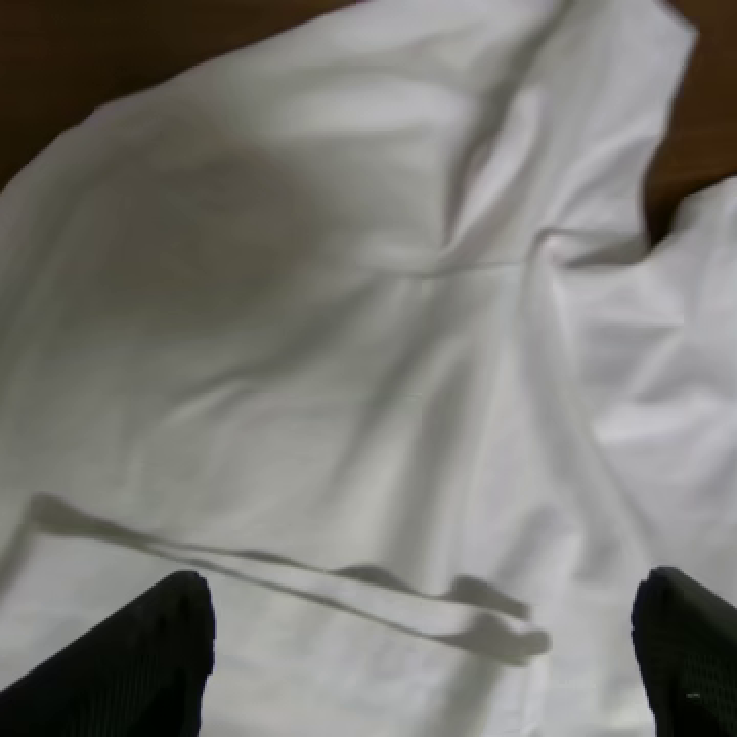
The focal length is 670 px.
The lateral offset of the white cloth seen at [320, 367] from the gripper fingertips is 3.4 centimetres to the left.
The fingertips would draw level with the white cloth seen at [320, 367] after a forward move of 12.5 centimetres.
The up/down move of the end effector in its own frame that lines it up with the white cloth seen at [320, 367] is 2.3 centimetres down.
